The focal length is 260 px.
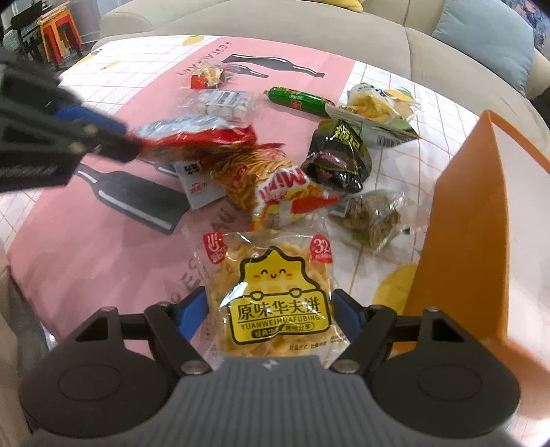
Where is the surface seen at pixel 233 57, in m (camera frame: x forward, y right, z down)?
(0.373, -0.069, -0.306)

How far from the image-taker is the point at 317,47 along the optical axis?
1.386 ft

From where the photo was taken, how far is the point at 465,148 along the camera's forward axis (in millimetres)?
184

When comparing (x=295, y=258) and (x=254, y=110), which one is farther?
(x=254, y=110)

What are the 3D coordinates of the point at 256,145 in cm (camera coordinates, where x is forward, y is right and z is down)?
(19.7, -1.3, -7.0)

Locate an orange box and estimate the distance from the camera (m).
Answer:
[464, 224], 0.142 m

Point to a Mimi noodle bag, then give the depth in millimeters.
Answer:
(275, 186), 181 millimeters

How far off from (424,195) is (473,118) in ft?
1.00

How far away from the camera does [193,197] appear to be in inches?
8.75

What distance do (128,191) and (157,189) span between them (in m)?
0.03

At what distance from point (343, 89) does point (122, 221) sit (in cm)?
33.9

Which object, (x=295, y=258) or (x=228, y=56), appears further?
(x=228, y=56)

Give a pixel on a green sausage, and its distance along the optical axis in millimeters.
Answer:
(299, 100), 282 millimeters

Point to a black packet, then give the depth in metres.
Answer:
(339,155), 0.222 metres

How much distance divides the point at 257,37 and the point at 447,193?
49.5 centimetres

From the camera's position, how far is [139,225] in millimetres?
214

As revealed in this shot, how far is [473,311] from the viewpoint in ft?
0.30

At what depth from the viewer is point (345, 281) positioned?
197 millimetres

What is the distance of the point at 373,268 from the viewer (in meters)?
0.20

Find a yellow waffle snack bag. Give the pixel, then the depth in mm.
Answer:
[275,292], 125 mm

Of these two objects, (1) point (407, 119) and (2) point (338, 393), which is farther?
(1) point (407, 119)

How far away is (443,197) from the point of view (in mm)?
207
